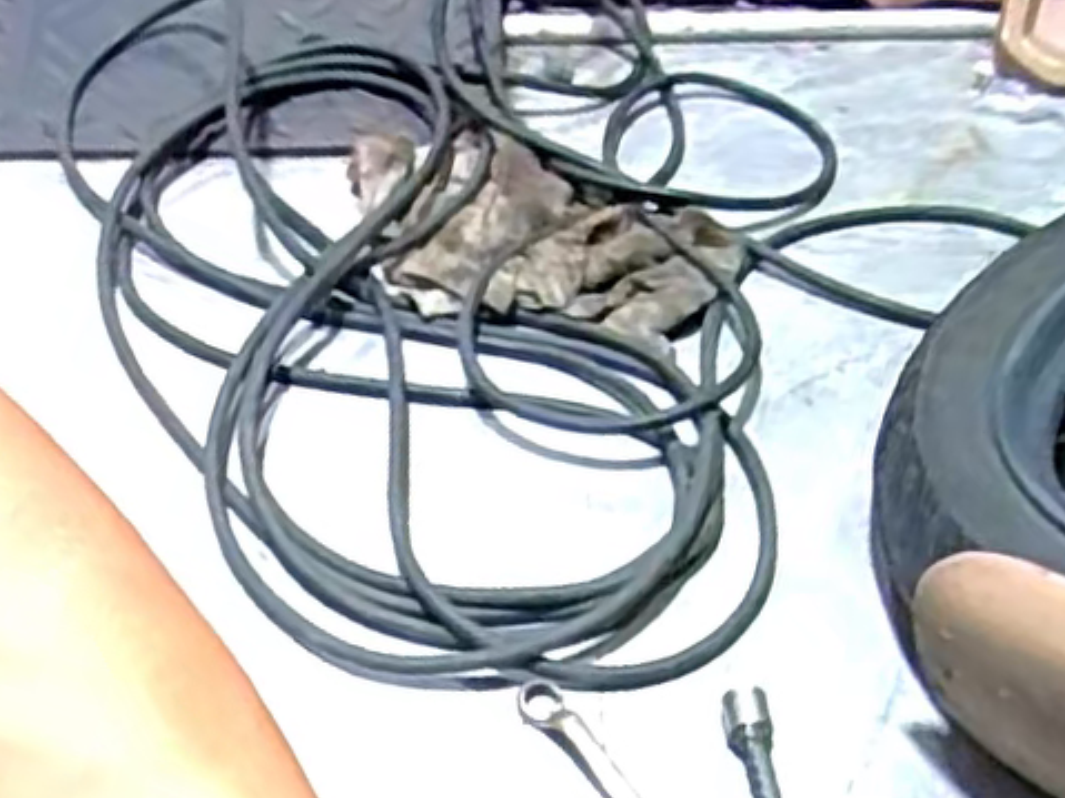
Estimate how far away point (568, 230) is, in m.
0.84
